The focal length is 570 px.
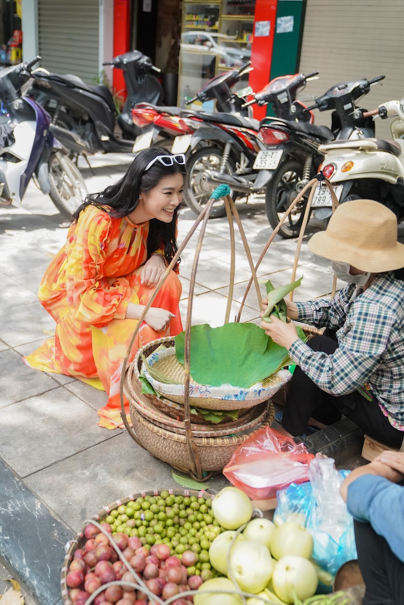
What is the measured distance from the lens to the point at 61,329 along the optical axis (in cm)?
281

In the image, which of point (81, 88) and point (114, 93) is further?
point (114, 93)

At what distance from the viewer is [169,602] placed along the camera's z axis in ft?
4.96

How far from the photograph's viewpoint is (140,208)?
258cm

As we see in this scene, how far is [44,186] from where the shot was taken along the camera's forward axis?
15.9 ft

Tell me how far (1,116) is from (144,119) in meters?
1.37

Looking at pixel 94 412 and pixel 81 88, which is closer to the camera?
pixel 94 412

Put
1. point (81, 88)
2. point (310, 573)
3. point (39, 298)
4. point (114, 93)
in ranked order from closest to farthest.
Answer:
point (310, 573), point (39, 298), point (81, 88), point (114, 93)

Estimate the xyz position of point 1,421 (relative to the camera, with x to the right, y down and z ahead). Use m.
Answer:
(-0.87, 0.52, 2.50)

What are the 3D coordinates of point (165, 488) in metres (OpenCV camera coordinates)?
(-0.13, 0.67, 2.05)

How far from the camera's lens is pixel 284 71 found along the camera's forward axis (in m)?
7.49

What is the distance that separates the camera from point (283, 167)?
509cm

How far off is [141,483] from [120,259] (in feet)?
3.37

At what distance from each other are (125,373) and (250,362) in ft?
1.67

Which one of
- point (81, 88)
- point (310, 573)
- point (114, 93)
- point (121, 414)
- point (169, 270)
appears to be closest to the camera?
point (310, 573)

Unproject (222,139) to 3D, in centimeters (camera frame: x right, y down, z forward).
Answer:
(19, -151, 530)

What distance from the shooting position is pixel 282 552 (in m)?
1.63

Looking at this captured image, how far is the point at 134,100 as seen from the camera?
7.50 meters

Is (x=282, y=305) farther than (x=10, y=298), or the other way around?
(x=10, y=298)

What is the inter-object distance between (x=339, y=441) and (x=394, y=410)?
14.3 inches

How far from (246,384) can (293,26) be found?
6.38 m

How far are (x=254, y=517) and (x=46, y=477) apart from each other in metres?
0.84

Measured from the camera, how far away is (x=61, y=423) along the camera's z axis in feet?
8.23
